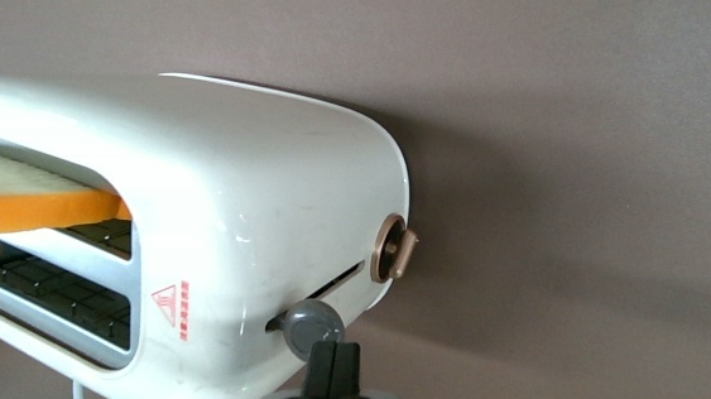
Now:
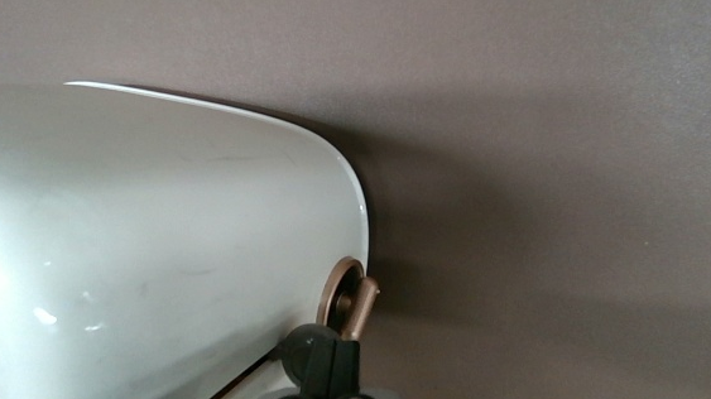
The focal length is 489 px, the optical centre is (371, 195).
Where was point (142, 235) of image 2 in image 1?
[272, 180]
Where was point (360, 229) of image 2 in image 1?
[403, 192]
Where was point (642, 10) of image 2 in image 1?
[627, 25]
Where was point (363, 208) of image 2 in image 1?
[405, 177]
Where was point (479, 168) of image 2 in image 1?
[498, 147]
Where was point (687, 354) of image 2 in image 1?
[657, 293]
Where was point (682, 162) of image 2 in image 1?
[656, 143]
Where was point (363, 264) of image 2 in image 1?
[404, 220]
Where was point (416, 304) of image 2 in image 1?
[444, 256]
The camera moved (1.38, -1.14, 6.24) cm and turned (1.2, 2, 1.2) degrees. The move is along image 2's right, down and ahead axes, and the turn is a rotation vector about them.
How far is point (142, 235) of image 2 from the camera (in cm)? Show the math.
Match in image 1: (272, 180)
Lens distortion: small
Without the rotation = (272, 180) rotated by (-1.2, -2, -1.2) degrees = (254, 192)
Disparity in x = 254 − 142 = 112 px
Pixels from centre = 254 − 371 = -117 px
Depth = (focal length × move right − pixels from centre × move ahead) ÷ disparity = (489 × 1.38 − (-117) × 6.24) ÷ 112 = (674.82 − (-730.08)) ÷ 112 = 1404.9 ÷ 112 = 12.5 cm
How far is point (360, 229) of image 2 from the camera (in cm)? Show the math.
Match in image 1: (403, 192)
Lens distortion: small
Without the rotation = (403, 192) rotated by (-1.2, -2, -1.2) degrees = (386, 202)
Disparity in y = 202 − 229 = -27 px
Pixels from centre = 202 − 195 = 7 px
Depth = (focal length × move down − pixels from centre × move ahead) ÷ disparity = (489 × (-1.14) − 7 × 6.24) ÷ (-27) = (-557.46 − 43.68) ÷ (-27) = -601.14 ÷ (-27) = 22.3 cm
